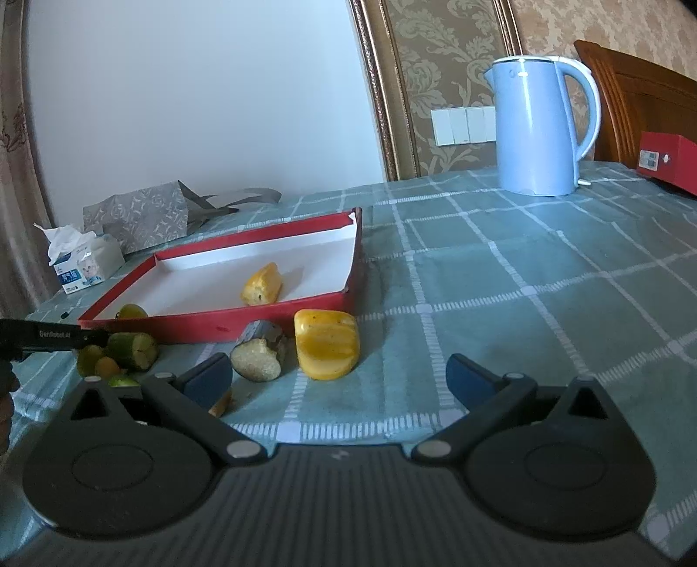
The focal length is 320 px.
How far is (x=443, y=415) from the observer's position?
6.15 inches

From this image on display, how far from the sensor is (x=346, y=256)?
1.180 feet

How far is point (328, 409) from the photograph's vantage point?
0.586 feet

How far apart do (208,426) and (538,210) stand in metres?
0.465

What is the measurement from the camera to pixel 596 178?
1.553ft

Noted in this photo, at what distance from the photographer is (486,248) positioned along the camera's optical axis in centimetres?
32.1

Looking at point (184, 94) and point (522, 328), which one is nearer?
point (522, 328)

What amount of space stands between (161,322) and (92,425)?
0.749 feet

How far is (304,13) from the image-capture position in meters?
0.646

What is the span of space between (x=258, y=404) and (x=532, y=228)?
35.1 centimetres

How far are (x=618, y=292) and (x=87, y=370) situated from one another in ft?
1.528

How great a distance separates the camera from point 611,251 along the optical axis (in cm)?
25.2

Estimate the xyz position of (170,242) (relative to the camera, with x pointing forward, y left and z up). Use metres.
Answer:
(0.601, 0.345, 0.071)

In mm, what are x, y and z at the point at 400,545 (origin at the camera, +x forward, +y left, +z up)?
(34, -9, -38)

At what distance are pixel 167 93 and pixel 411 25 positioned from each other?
69.0cm

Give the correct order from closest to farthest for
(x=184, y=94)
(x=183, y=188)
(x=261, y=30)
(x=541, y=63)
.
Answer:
(x=541, y=63) → (x=183, y=188) → (x=261, y=30) → (x=184, y=94)

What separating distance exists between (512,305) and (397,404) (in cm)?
12.6

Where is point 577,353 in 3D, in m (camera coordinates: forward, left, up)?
(0.164, -0.154, -0.050)

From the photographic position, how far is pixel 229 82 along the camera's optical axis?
2.412ft

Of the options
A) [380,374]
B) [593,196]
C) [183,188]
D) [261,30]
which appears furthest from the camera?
[261,30]

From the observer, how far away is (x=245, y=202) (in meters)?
0.706

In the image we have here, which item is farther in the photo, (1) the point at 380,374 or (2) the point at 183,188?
(2) the point at 183,188

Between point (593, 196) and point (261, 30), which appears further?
point (261, 30)
